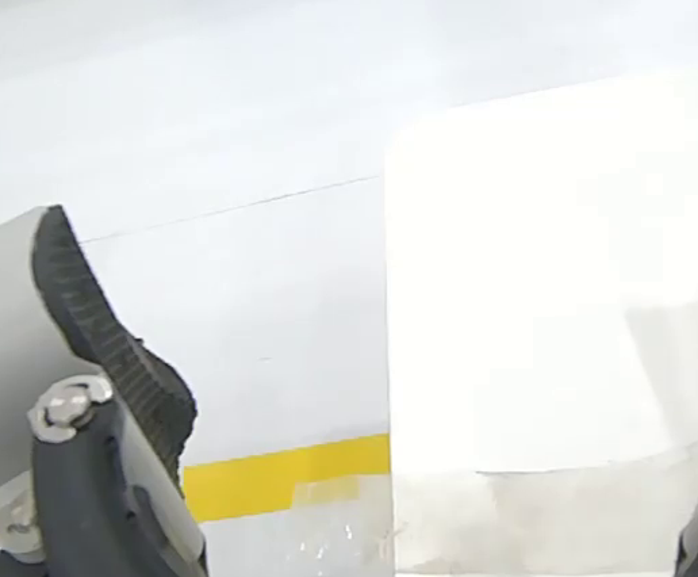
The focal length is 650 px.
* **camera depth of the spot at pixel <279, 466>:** 1130 millimeters
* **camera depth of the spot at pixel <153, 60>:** 1935 millimeters
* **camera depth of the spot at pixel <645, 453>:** 308 millimeters
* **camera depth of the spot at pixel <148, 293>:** 1426 millimeters
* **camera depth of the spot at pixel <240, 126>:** 1640 millimeters
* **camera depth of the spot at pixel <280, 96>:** 1662 millimeters
